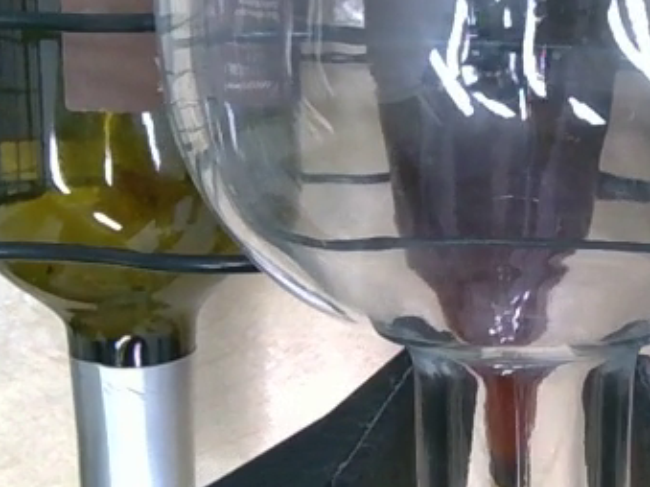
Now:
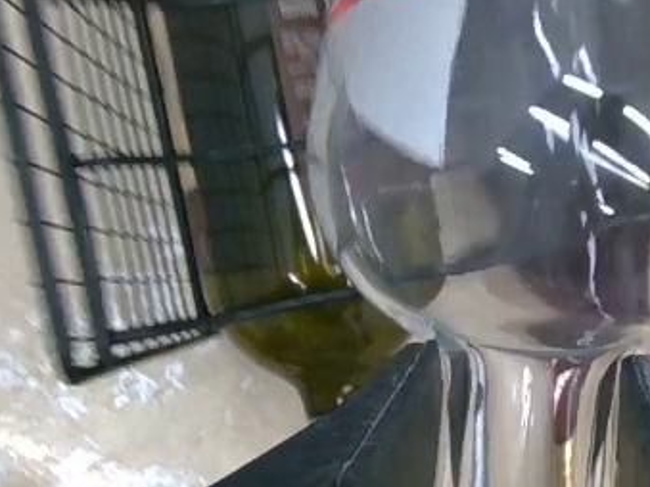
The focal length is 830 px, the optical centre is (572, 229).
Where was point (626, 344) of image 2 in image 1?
moved
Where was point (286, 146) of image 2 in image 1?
[60, 5]
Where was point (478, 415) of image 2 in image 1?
moved
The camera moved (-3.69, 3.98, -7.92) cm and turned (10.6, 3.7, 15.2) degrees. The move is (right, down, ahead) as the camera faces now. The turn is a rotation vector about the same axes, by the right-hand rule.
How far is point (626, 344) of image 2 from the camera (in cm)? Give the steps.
Same point in image 1: it moved, so can't triangulate
Depth by eye ≈ 12.8 cm
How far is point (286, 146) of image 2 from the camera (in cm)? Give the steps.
Same point in image 1: (60, 5)
Lens distortion: small
Corrected for the turn = (60, 5) rotated by (-10.6, -3.7, -15.2) degrees = (-29, 307)
Parallax in x = -29 - 286 = -315 px
Pixels from centre = -29 - 572 = -601 px
Depth = (focal length · move right - pixels from centre · move ahead) / parallax = (830 · (-3.69) - (-601) · (-7.92)) / (-315) = (-3062.7 - 4759.92) / (-315) = -7822.62 / (-315) = 24.8 cm
